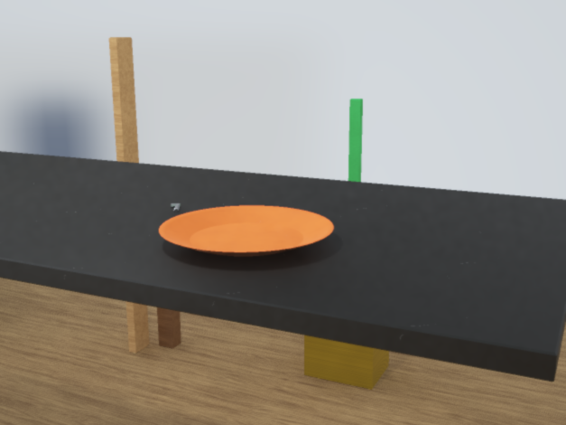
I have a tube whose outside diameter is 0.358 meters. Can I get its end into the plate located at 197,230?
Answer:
No
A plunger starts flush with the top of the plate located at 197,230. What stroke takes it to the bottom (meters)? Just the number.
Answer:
0.017
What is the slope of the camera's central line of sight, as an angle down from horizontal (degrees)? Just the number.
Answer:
14
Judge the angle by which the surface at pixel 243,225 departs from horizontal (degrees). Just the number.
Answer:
2
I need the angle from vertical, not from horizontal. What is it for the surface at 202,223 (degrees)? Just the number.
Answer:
68
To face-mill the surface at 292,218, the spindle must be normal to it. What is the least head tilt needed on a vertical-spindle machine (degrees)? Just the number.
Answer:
24
